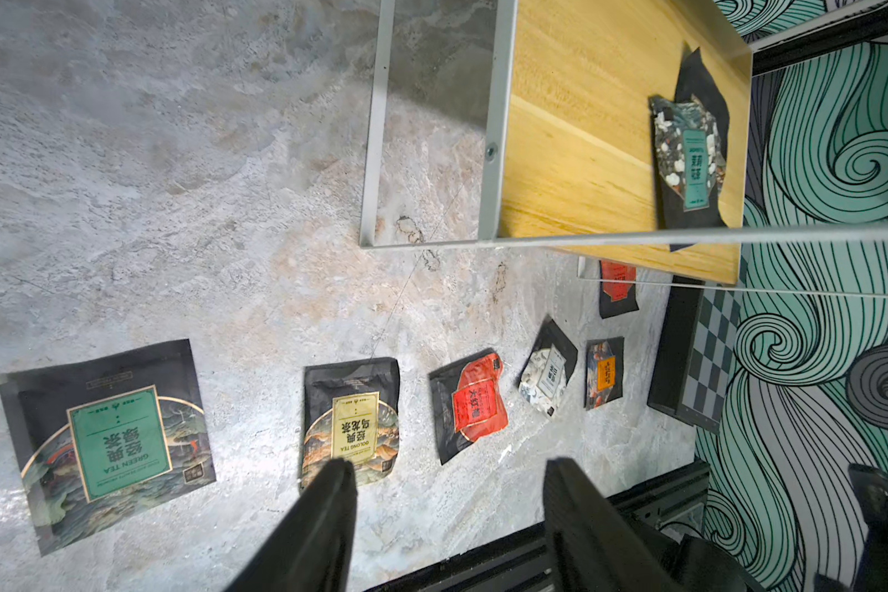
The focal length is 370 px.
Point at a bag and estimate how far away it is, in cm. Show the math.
Location: (352, 392)
Opposite edges: (303, 423), (398, 424)
Size in pixels = sqrt((398 - 303)^2 + (424 - 423)^2) = 95 px
Actual size ≈ 7.5 cm
Distance = focal length * actual size / size in pixels = 370 * 7.5 / 95 = 29.2 cm
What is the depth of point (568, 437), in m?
0.456
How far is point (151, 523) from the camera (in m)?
0.223
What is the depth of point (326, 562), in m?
0.076
